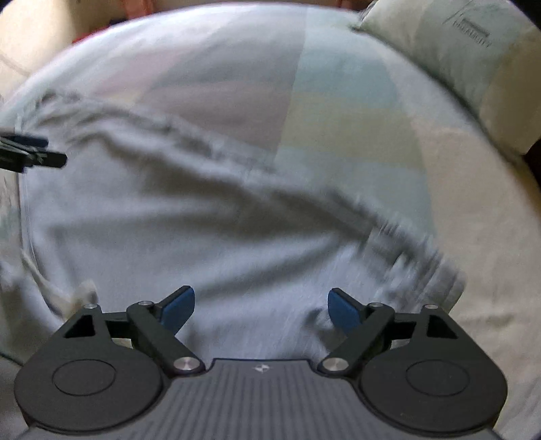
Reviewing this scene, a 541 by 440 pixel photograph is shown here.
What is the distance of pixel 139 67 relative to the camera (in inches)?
15.23

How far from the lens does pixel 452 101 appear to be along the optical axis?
12.92 inches

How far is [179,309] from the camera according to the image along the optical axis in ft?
0.35

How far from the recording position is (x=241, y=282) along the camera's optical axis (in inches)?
7.08

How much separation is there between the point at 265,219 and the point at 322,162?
0.09 metres

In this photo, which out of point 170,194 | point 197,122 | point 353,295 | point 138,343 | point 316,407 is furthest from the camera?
point 197,122

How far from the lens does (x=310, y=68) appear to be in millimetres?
350

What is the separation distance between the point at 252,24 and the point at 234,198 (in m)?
0.65

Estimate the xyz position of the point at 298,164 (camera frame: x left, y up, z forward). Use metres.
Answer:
(-0.029, 0.068, 0.236)

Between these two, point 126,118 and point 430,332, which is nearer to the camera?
point 430,332

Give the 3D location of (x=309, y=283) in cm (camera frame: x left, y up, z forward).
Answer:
(-3.0, -3.6, 18.0)

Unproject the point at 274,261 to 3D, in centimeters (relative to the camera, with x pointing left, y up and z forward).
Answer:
(-0.4, -2.0, 18.8)

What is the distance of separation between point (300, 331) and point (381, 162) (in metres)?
0.19

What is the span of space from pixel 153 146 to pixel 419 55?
21.09 inches

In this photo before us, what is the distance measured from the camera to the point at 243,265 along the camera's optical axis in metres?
0.19

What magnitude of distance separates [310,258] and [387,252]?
2.50 inches

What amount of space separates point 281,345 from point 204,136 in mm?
225

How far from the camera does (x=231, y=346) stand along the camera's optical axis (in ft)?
0.52

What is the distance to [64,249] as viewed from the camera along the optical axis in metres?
0.19

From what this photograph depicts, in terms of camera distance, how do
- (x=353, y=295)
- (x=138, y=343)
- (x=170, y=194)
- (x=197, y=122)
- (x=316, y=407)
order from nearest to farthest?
1. (x=316, y=407)
2. (x=138, y=343)
3. (x=353, y=295)
4. (x=170, y=194)
5. (x=197, y=122)

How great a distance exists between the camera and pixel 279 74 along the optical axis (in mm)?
334

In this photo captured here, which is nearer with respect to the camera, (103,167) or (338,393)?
(338,393)
